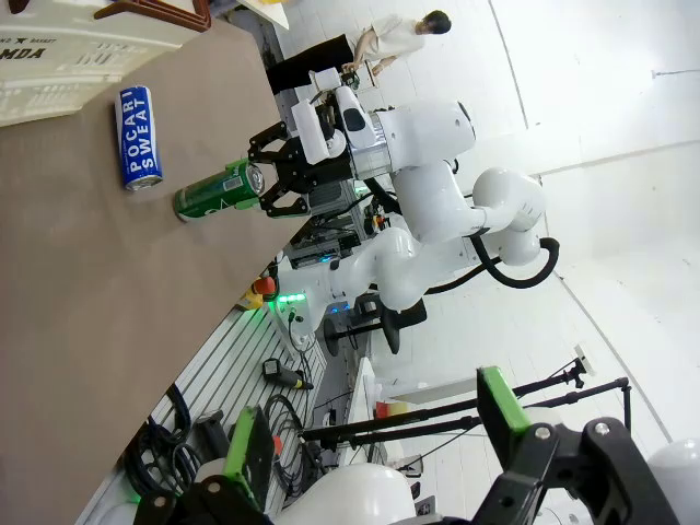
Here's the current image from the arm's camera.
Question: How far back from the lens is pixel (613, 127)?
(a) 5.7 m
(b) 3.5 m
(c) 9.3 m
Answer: b

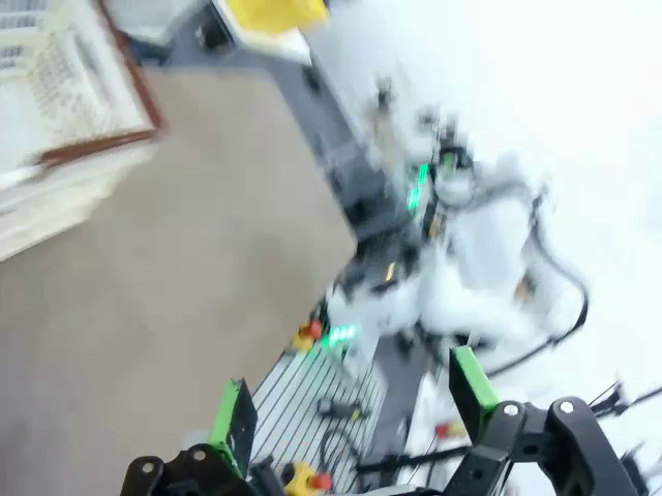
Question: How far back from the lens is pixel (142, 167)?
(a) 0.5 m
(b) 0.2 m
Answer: a

